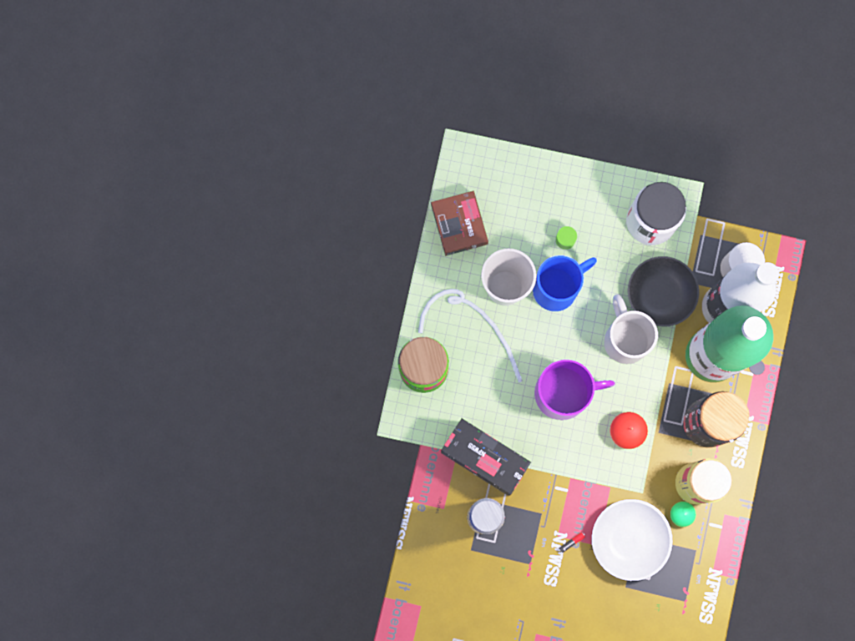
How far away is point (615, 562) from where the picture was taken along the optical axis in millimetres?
2256

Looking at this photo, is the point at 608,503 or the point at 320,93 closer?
the point at 608,503

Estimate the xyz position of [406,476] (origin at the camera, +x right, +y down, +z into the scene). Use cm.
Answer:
(-4.4, 32.1, 295.0)

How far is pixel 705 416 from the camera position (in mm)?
2153

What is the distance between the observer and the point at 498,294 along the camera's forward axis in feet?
7.628

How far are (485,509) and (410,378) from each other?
23.0 cm

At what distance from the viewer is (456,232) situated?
2.316 metres

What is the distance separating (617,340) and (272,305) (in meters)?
0.937

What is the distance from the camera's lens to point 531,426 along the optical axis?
7.536 feet

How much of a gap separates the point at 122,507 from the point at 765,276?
4.923 ft

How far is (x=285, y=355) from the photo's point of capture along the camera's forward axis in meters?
2.989

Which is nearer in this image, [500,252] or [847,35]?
[500,252]

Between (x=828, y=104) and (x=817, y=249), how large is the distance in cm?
31.5

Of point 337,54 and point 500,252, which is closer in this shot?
point 500,252

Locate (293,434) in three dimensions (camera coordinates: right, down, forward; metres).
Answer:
(-0.276, 0.235, 2.964)

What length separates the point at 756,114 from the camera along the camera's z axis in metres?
3.059

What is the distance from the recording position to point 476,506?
7.042 feet
